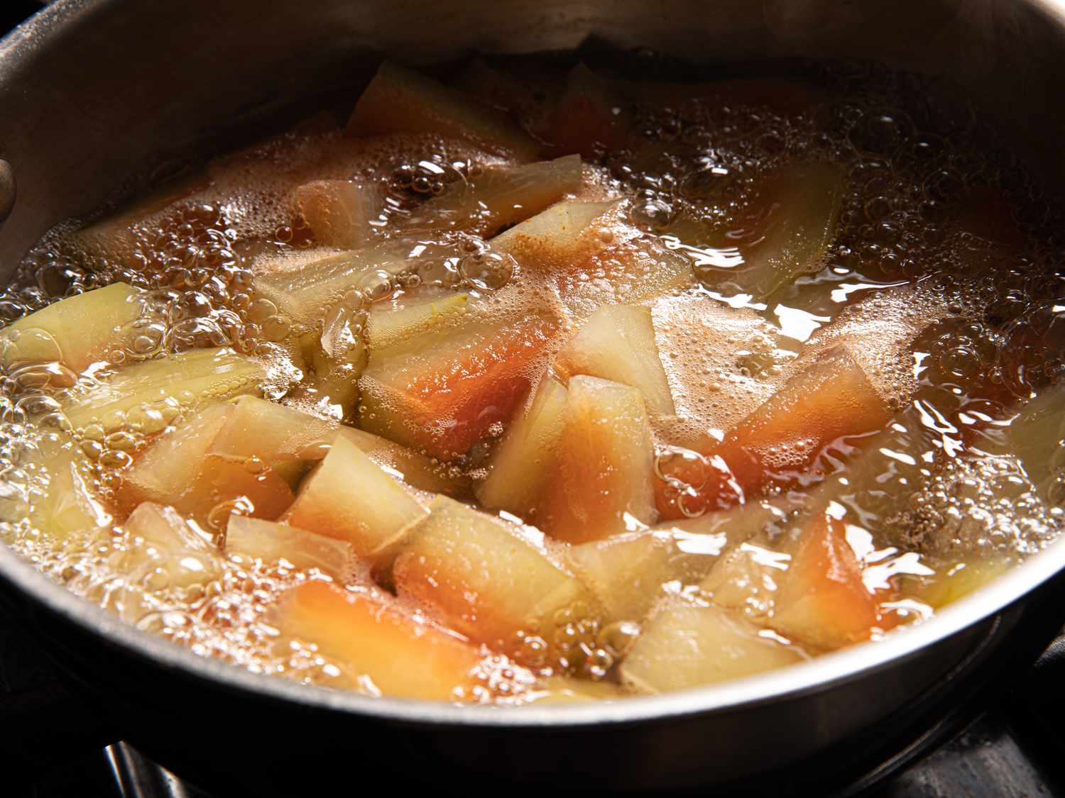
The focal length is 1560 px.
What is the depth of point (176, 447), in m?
0.28
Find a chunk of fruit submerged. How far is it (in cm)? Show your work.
Pixel: (781, 435)
Endpoints: (659, 510), (868, 380)
Apparent size = √((868 − 659)² + (510 − 380)²) = 246 px
Real size ≈ 4.5 cm
Distance = focal length × real size ÷ apparent size = 1560 × 4.5 ÷ 246 = 28.5 cm
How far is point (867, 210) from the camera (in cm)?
33.4
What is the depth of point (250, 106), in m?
0.37
